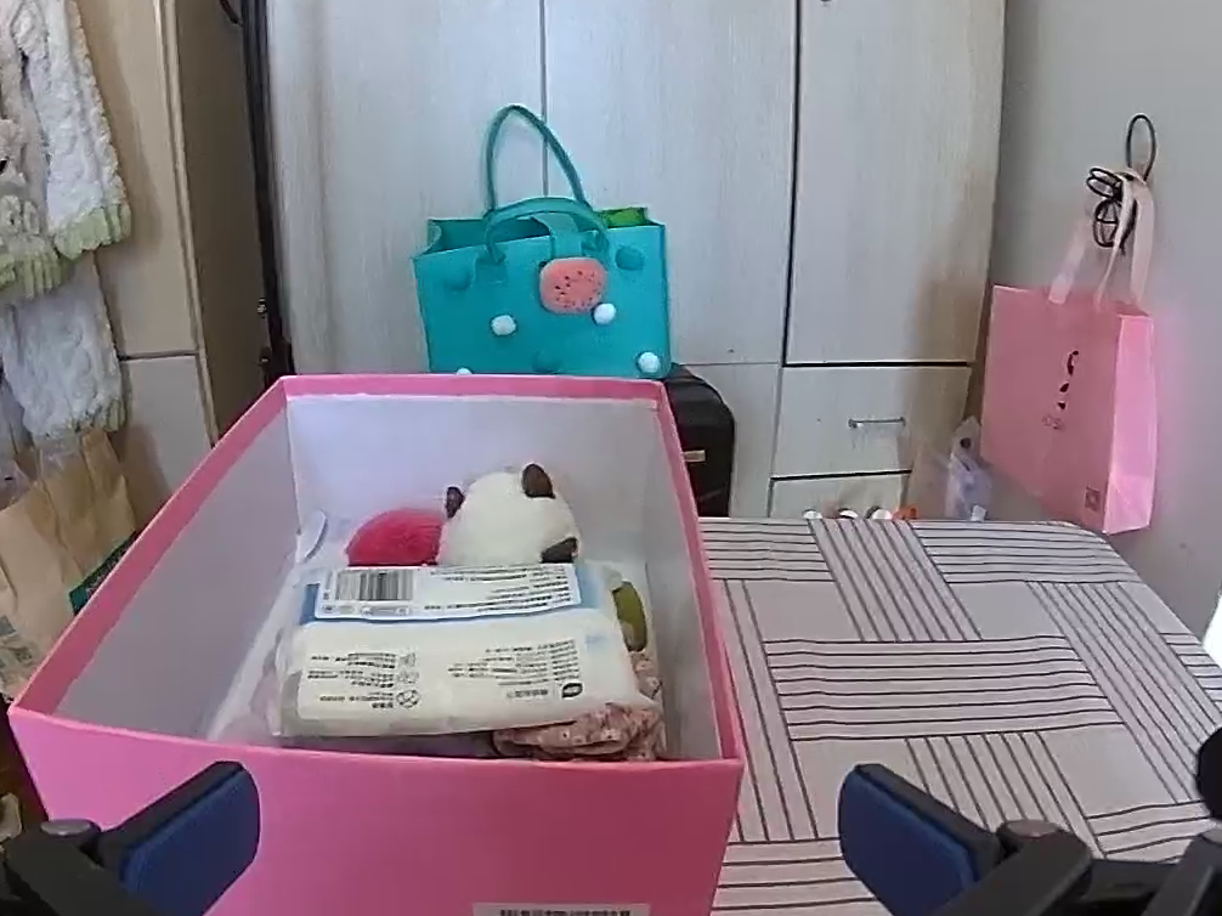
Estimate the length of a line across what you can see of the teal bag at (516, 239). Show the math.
True size ≈ 28.4 cm
Edge pixels: (428, 237), (665, 244)
Size in the image = √((665 − 428)² + (244 − 237)²) = 237 px
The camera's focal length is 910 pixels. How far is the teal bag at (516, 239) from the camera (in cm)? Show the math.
Depth = focal length × true size ÷ size in the image = 910 × 28.4 ÷ 237 = 109.0 cm
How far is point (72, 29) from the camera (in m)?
0.923
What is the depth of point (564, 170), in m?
1.128
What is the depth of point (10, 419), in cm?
125.7
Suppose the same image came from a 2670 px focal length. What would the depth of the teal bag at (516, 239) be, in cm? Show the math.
Depth = focal length × true size ÷ size in the image = 2670 × 28.4 ÷ 237 = 319.9 cm
